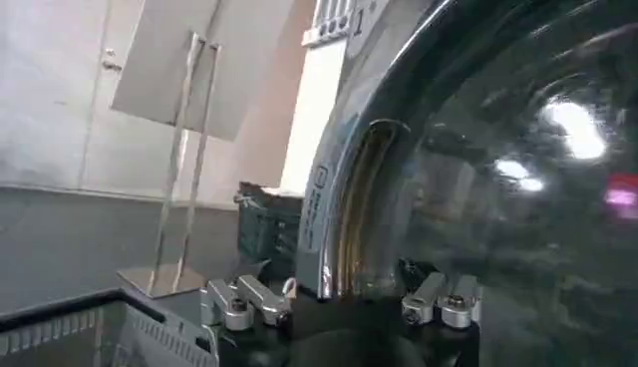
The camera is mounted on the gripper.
Input: Point (322, 88) is it farther from camera than point (235, 115)? Answer yes or no.
Output: Yes
Input: How much depth separates point (61, 331) from point (131, 74)?
Output: Just about 0.56 metres.
Input: does point (161, 312) exceed 1 metre in distance from the camera
Answer yes or no.
Output: No
Input: Find the distance between point (176, 54) and the camera.
Output: The depth is 1.28 metres.
